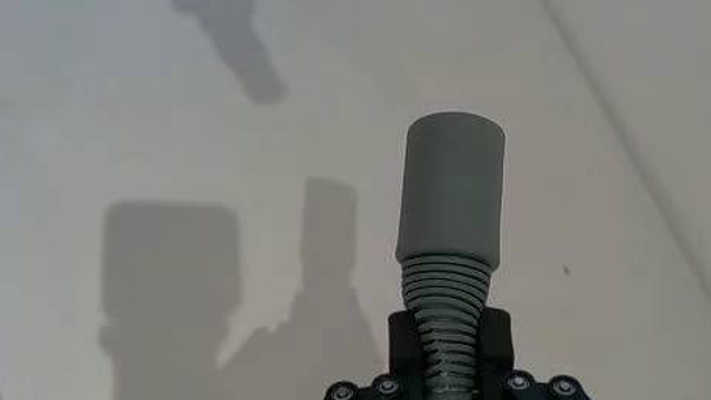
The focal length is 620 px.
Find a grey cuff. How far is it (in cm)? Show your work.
Location: (452, 189)
Endpoints: (448, 253), (460, 113)
Apparent size = √((460 - 448)² + (253 - 113)²) = 141 px
True size ≈ 4.0 cm
Depth = focal length × true size / apparent size = 620 × 4.0 / 141 = 17.6 cm
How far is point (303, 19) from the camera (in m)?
0.399
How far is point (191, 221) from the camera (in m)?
0.293
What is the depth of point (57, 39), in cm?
30.8
